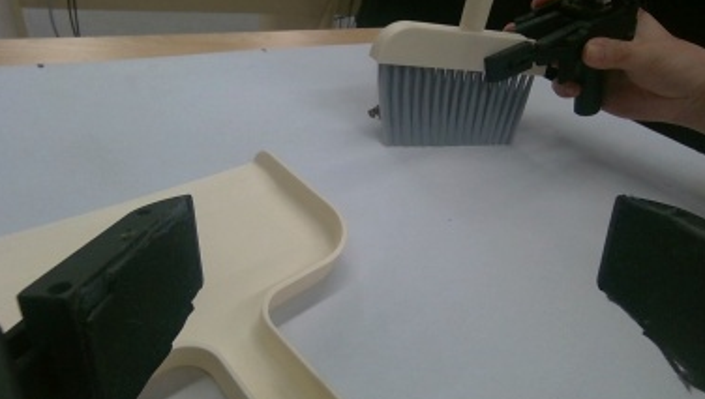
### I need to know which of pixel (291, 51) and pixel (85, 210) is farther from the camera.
pixel (291, 51)

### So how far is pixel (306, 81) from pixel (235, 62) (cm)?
7.2

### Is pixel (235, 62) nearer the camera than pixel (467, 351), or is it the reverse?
pixel (467, 351)

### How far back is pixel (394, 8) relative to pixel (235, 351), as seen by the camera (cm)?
128.3

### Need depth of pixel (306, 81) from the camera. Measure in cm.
40.7

